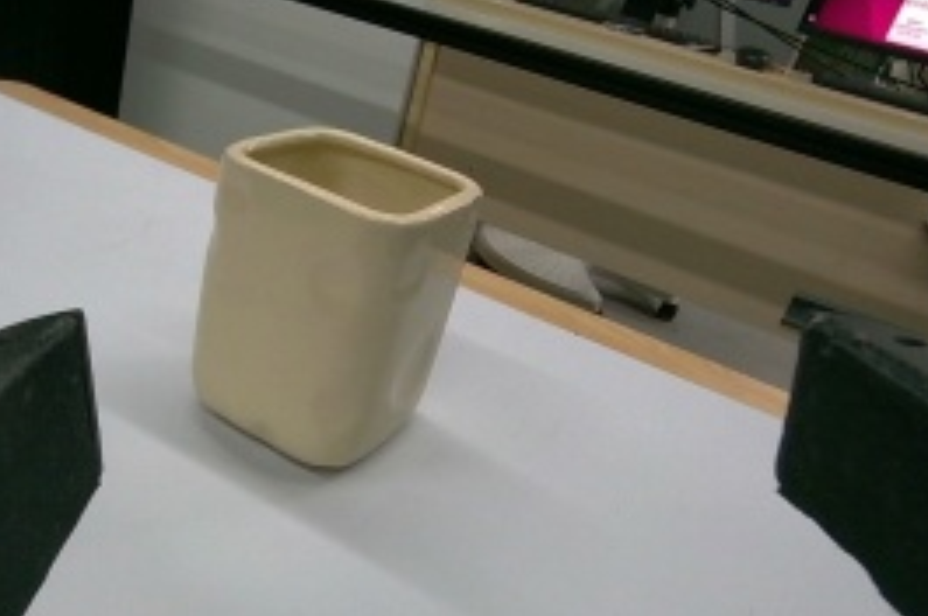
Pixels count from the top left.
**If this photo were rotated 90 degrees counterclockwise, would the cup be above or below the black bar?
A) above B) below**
B) below

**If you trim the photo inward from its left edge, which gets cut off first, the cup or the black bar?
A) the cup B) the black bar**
A) the cup

